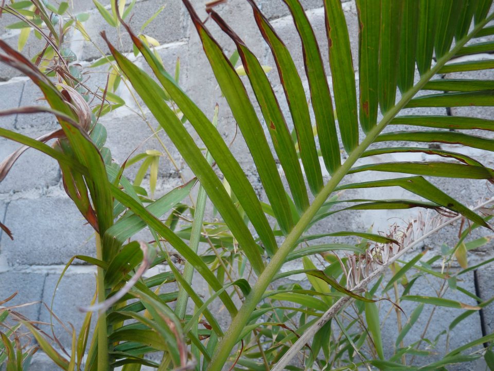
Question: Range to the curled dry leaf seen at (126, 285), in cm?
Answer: 64.7

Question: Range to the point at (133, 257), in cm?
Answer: 94.2

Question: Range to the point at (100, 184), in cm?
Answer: 91.3

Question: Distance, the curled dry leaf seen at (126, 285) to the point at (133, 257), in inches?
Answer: 11.8

